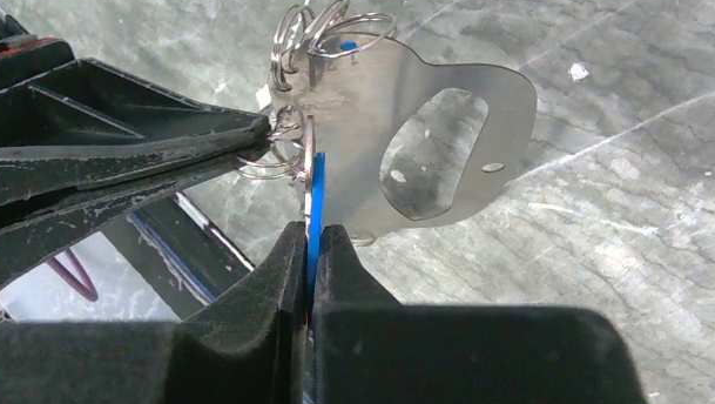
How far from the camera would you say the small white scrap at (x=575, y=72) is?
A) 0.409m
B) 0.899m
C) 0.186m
C)
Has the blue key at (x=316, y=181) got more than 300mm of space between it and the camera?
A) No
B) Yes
A)
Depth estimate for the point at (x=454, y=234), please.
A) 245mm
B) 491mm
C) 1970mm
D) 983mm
A)
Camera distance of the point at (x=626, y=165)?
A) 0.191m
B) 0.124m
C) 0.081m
A)
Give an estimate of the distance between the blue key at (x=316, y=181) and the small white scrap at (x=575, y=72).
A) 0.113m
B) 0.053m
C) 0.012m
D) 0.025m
A)
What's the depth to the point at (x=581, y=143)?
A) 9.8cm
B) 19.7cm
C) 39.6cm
B)
